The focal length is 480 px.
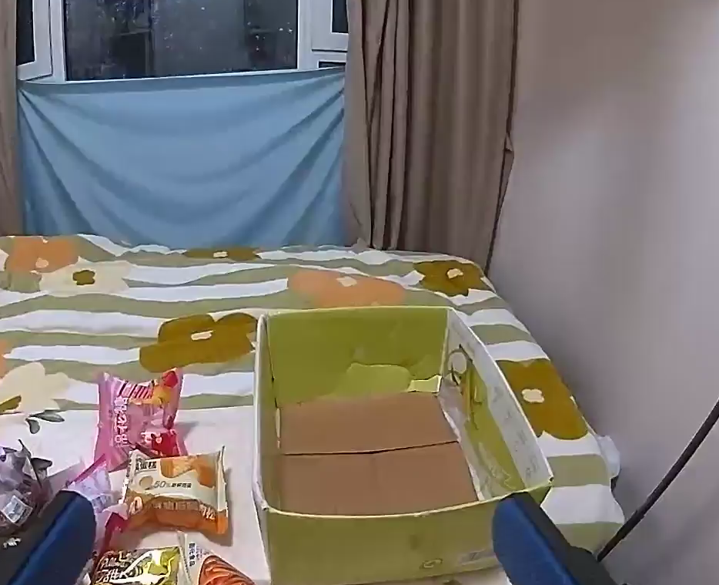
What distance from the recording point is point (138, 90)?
137.5 centimetres

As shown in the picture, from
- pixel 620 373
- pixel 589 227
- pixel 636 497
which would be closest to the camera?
pixel 636 497

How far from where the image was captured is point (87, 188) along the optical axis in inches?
57.47

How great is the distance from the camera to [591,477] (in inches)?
28.59

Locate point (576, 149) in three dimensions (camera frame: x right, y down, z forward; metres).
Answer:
(0.594, -0.401, 1.150)

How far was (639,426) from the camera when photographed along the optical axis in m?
0.87

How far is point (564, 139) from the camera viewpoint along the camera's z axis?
1199 millimetres

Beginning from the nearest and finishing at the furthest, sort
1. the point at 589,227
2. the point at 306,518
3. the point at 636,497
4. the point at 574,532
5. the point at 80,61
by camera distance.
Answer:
the point at 306,518, the point at 574,532, the point at 636,497, the point at 589,227, the point at 80,61

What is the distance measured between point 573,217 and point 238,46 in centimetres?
116.6

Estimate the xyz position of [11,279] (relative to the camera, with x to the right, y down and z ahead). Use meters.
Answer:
(-0.978, -0.073, 1.077)

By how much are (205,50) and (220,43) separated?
57 mm

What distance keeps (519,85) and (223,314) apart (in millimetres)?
1184

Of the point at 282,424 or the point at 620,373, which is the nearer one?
the point at 282,424

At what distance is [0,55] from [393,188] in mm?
1398

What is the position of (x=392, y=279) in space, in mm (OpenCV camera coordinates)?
(93, -38, 1340)

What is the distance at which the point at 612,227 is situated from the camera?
1.02m

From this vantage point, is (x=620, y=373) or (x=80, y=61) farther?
(x=80, y=61)

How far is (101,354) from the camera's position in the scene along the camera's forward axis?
90.6 cm

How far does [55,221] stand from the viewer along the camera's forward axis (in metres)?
1.47

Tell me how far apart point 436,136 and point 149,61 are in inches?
39.45

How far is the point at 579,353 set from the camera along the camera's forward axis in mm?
1138

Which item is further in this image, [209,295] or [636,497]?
[209,295]

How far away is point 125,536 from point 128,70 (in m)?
1.52
